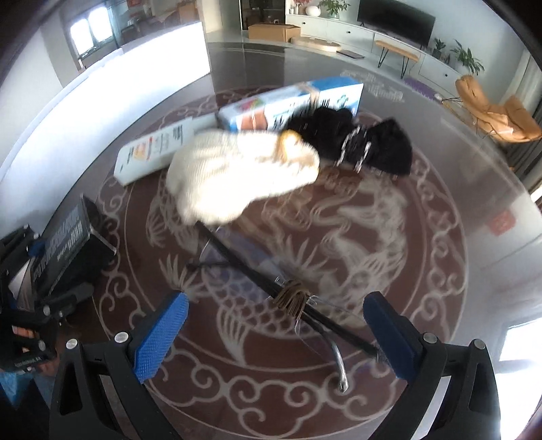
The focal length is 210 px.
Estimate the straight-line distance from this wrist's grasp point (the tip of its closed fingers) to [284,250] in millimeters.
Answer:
26

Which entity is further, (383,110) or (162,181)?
(383,110)

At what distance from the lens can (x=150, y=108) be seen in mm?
216

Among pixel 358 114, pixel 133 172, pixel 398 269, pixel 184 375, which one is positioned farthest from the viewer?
pixel 358 114

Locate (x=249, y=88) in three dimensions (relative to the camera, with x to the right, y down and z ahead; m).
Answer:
(-0.033, -0.193, 0.231)

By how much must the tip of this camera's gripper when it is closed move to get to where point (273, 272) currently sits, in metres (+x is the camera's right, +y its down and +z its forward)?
(-0.001, -0.011, 0.001)

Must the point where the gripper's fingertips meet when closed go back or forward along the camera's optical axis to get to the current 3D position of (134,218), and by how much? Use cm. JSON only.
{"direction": "forward", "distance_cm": 2.0}

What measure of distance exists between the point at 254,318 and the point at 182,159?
0.11m

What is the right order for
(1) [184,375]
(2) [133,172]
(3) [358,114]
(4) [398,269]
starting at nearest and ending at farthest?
(1) [184,375] → (4) [398,269] → (2) [133,172] → (3) [358,114]

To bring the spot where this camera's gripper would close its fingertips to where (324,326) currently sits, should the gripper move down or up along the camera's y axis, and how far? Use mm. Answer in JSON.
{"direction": "down", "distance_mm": 21}

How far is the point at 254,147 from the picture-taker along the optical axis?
0.13 m

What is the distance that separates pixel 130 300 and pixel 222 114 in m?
0.15

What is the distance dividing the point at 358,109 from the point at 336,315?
233 mm

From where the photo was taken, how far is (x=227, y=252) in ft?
0.45

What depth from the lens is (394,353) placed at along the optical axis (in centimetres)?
6.7

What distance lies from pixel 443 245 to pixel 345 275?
101 millimetres

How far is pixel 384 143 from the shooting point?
5.25 inches

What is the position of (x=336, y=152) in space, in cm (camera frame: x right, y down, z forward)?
(4.6, -5.9, 14.1)

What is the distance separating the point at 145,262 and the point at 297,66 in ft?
1.19

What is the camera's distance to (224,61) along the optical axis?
29.8 centimetres

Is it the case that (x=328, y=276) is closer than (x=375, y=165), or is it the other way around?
(x=328, y=276)

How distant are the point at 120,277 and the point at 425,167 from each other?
30.5cm

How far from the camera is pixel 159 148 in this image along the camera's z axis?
16.1cm

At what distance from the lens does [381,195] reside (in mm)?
154

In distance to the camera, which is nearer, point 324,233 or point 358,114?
point 324,233

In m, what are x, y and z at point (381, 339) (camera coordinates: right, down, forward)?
(0.052, 0.052, 0.081)

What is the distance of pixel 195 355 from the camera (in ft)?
0.35
